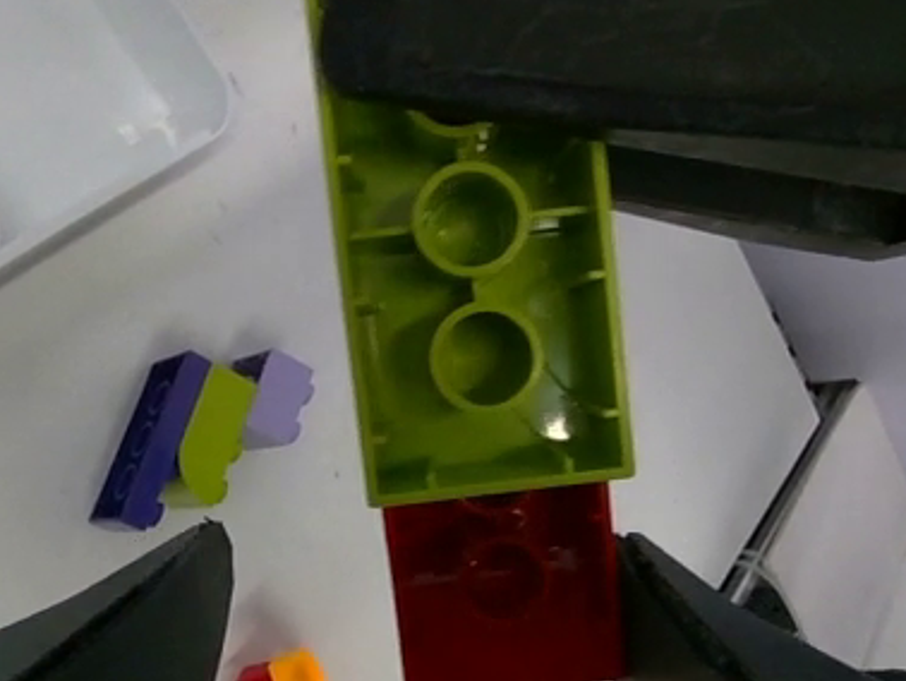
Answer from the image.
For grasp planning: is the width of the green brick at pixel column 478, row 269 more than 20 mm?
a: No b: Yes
b
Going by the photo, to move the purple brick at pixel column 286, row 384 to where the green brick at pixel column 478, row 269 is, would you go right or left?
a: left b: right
b
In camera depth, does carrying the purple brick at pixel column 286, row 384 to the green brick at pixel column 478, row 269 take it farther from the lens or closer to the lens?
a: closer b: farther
a
